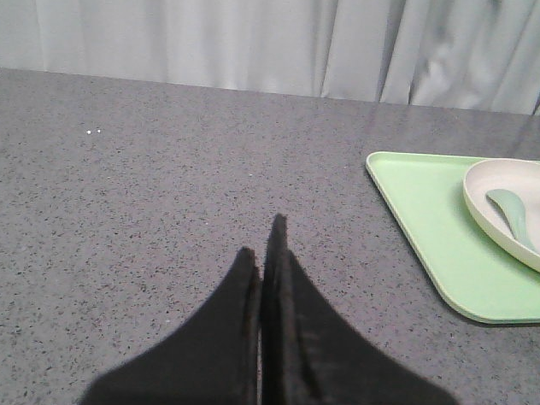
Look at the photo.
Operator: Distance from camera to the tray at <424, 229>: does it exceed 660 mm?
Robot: No.
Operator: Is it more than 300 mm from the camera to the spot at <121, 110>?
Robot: Yes.
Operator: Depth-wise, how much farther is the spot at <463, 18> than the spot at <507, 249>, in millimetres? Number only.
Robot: 249
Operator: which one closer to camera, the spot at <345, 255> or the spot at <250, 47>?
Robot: spot at <345, 255>
